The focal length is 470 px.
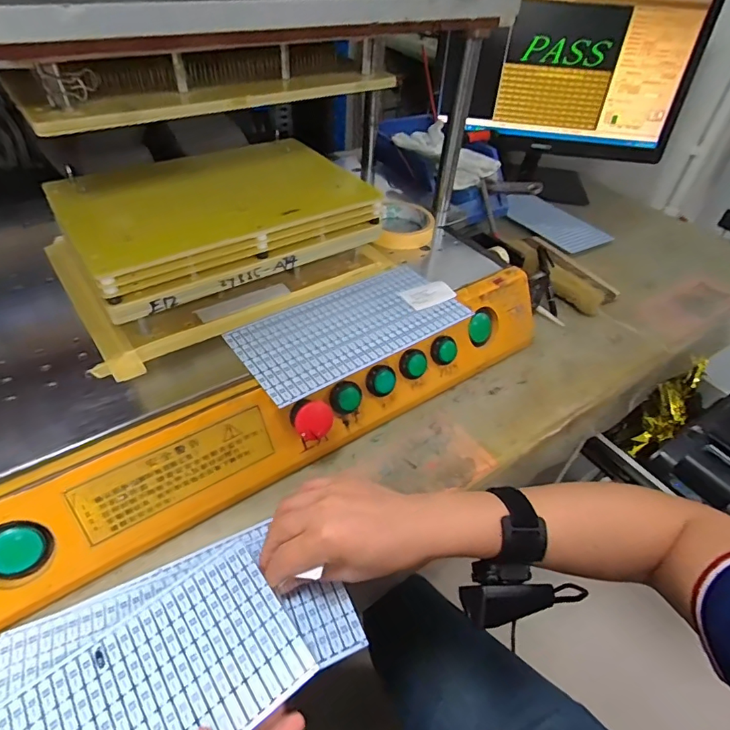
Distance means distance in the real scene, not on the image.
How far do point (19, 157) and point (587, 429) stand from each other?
0.886 metres

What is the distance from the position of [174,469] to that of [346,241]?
0.295 meters

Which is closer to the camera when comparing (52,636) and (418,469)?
(52,636)

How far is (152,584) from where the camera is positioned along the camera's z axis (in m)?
0.370

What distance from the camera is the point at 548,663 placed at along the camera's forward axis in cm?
120.0

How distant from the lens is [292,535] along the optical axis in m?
0.342

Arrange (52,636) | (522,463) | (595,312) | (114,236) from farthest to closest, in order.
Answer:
(595,312)
(522,463)
(114,236)
(52,636)

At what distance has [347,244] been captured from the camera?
0.527m

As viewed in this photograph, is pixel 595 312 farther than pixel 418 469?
Yes

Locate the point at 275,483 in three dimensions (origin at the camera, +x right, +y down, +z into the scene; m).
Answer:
(-0.084, 0.112, 0.442)

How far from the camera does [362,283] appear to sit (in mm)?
544

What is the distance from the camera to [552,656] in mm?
1200

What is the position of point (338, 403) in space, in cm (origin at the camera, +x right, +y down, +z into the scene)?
(-2.6, 3.7, 45.5)

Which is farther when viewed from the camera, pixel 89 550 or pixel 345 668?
pixel 345 668

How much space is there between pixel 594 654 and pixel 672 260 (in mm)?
960

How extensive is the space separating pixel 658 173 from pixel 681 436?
0.530 meters

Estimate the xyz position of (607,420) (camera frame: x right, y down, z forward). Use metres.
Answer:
(0.288, 0.066, 0.558)

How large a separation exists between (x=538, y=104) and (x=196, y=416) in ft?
2.679

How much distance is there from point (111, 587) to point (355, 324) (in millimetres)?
311

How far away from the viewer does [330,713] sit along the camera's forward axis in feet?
2.643

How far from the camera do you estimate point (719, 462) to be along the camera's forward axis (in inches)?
25.53

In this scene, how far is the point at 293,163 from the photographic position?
544mm

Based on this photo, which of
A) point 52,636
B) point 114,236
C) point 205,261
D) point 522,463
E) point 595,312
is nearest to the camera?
point 52,636
